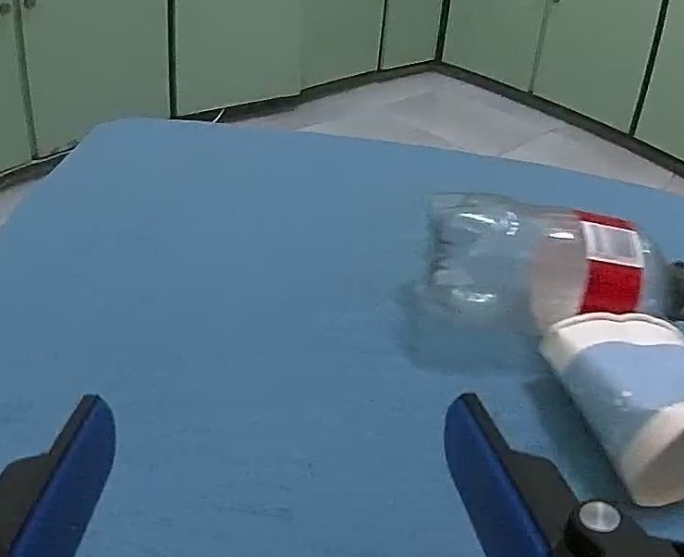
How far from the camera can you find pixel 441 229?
237mm

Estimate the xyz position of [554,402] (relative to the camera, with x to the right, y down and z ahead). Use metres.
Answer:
(0.093, 0.053, 0.231)

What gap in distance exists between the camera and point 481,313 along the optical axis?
223 millimetres

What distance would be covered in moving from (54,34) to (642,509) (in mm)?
1426

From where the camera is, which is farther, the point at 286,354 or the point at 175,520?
the point at 286,354

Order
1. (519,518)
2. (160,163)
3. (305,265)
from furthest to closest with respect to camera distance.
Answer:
(160,163) > (305,265) > (519,518)

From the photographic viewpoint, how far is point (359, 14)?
1.891 m

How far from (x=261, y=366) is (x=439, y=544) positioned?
4.02 inches

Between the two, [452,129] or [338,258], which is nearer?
[338,258]

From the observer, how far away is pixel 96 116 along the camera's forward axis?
1359 millimetres

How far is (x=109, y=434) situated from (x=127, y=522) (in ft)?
0.262

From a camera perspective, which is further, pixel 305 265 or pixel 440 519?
pixel 305 265

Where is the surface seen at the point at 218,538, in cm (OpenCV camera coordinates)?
(-3.8, 8.4, 16.7)

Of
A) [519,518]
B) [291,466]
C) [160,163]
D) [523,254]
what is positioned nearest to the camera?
[519,518]

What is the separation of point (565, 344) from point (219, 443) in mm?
138

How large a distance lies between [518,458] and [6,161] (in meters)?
1.459

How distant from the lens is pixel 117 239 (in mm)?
290

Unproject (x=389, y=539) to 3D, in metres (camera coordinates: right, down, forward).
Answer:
(0.017, 0.086, 0.174)

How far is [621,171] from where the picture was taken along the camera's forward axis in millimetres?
1795

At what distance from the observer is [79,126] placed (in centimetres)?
133.5

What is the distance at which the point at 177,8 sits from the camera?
1364mm

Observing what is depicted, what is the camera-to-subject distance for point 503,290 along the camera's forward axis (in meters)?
0.221

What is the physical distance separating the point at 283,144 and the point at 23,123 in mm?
1131
